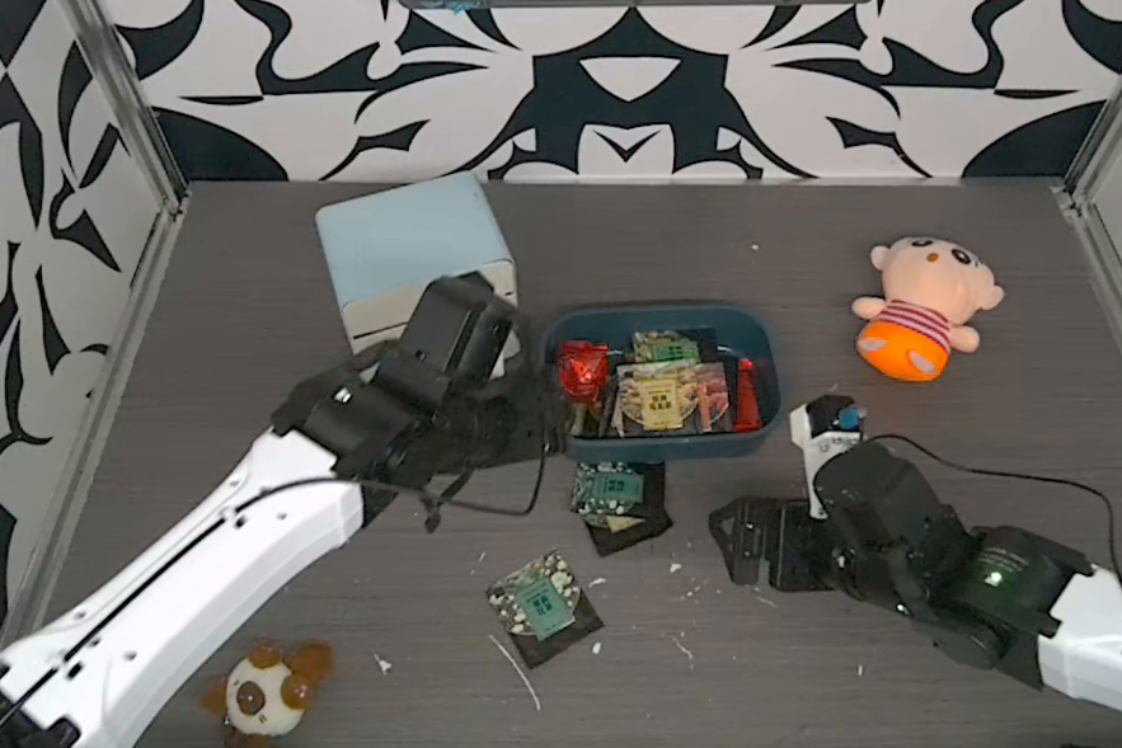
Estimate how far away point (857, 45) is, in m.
1.119
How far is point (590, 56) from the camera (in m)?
1.118
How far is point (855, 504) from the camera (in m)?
0.618
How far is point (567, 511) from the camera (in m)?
0.925
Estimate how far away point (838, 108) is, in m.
1.179
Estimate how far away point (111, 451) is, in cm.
99.8
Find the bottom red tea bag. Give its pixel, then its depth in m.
(746, 419), 0.988 m
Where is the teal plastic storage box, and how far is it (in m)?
(627, 379), 0.975 m
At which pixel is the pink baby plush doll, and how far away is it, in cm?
(934, 288), 102.5 cm
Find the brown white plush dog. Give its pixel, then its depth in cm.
(262, 697), 80.4 cm
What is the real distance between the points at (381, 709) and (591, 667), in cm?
18.6
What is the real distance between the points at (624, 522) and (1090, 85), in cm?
76.8
